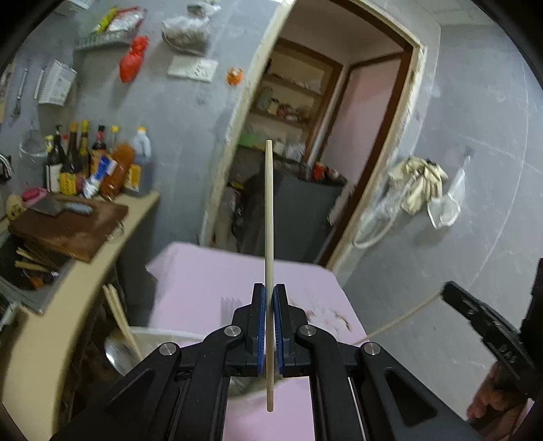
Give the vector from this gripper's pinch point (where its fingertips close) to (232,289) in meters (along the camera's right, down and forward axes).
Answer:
(-0.079, 0.084, 0.325)

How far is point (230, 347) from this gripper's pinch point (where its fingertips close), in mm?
59

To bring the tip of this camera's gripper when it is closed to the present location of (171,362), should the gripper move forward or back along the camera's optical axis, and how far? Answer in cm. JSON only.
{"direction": "back", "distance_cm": 7.0}

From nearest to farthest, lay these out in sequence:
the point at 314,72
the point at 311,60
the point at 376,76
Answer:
1. the point at 376,76
2. the point at 311,60
3. the point at 314,72

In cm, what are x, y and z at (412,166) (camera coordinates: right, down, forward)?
(63.8, -30.9, 72.3)

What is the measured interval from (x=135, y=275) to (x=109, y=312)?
1.042 ft

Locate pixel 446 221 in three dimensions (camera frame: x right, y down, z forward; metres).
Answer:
(0.681, -0.058, 0.582)

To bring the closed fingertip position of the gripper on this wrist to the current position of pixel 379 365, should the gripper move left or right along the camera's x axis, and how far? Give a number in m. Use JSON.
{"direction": "right", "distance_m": 0.039}

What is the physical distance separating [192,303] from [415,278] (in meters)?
0.863

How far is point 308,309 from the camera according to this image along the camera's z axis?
48.4cm

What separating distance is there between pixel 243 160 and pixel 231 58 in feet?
4.658

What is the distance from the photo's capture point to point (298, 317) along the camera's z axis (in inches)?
3.69

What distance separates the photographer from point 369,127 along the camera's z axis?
1.209 m

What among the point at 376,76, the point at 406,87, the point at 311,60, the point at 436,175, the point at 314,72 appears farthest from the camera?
the point at 314,72

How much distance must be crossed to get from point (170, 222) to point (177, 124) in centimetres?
40.8

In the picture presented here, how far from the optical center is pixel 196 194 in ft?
2.596

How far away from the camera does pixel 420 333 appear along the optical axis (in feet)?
2.046

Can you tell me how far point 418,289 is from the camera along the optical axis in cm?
70.3

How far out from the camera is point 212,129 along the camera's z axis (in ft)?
2.206

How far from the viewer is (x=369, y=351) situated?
0.063 meters

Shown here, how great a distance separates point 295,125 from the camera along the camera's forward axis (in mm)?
1940

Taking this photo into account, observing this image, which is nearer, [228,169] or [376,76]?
[228,169]

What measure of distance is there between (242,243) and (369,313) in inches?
46.64

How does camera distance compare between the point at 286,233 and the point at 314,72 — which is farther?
the point at 314,72

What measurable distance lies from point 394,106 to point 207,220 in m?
1.086

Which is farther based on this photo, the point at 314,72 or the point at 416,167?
the point at 314,72

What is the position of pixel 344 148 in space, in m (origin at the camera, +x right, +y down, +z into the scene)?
(0.615, -0.708, 1.490)
